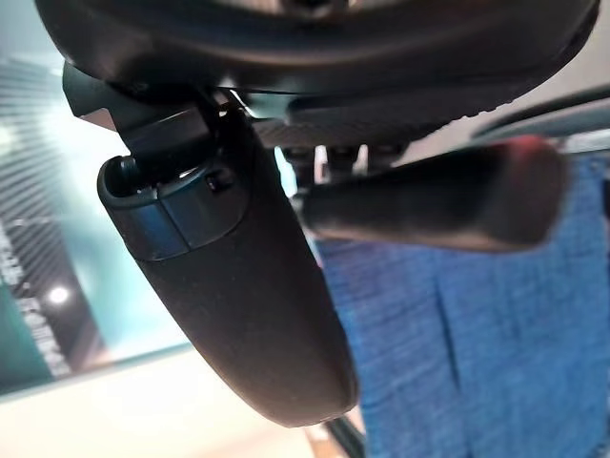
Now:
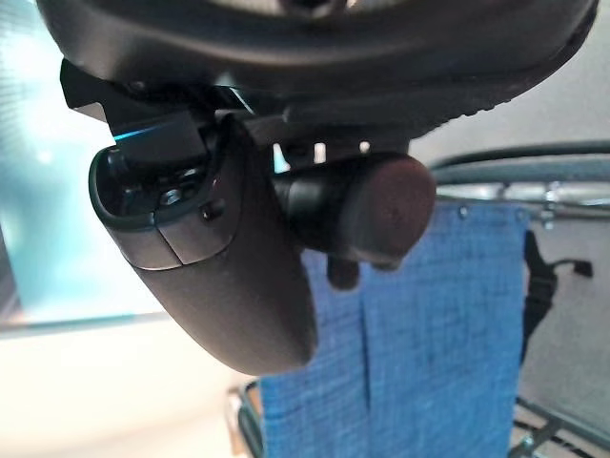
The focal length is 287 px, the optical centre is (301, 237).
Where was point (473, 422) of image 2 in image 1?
[569, 390]
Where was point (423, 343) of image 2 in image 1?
[506, 317]
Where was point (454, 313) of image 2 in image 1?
[534, 282]
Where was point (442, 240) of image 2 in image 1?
hidden
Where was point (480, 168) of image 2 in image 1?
[541, 123]
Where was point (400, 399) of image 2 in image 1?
[490, 376]
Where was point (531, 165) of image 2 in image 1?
[600, 111]
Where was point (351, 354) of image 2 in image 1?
[433, 338]
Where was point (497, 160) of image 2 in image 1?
[558, 112]
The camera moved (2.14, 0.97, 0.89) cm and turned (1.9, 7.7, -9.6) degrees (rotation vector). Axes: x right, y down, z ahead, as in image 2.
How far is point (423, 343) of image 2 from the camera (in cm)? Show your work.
In image 1: (506, 317)
Lens distortion: small
Without the rotation = (506, 317) rotated by (-1.9, -7.7, 9.6) degrees = (439, 349)
Disparity in x = 439 - 423 = 16 px
Pixels from centre = 439 - 301 = 138 px
Depth = (focal length · move right - pixels from centre · move ahead) / disparity = (287 · 2.14 - 138 · 0.89) / 16 = (614.18 - 122.82) / 16 = 491.36 / 16 = 30.7 cm
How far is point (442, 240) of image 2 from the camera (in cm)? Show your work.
In image 1: hidden, so can't triangulate
Estimated depth ≈ 32.1 cm
